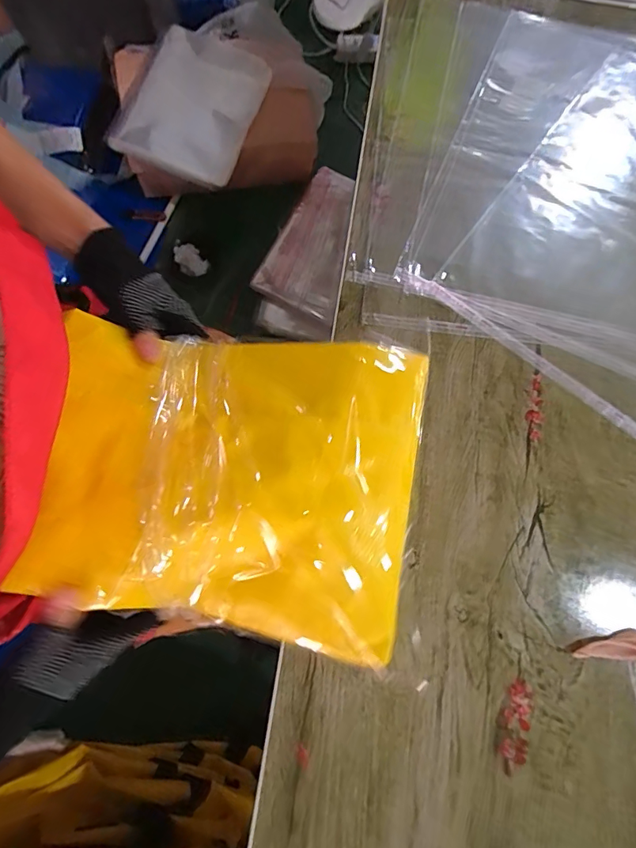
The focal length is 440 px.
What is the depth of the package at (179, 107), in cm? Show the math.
Edge pixels: (215, 34), (159, 169)
Physical size ≈ 29.5 cm
Size in the image = √((215 − 159)² + (169 − 34)²) = 146 px
Depth = focal length × physical size / size in the image = 440 × 29.5 / 146 = 88.9 cm
